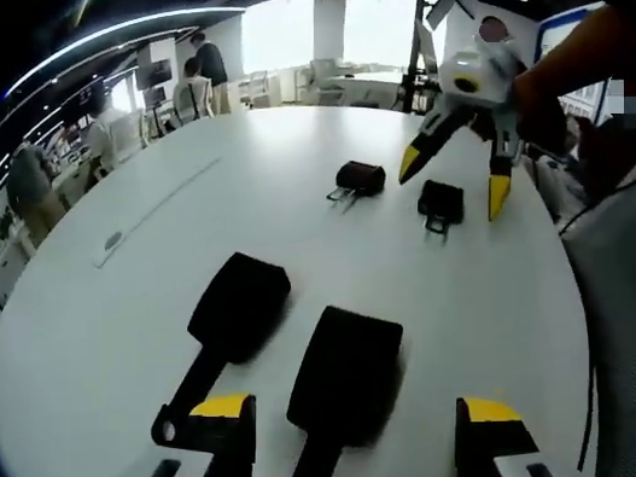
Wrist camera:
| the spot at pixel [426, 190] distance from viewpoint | 25.3 centimeters |
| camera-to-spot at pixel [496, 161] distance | 21.1 centimeters |
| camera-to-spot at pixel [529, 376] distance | 11.2 centimeters |
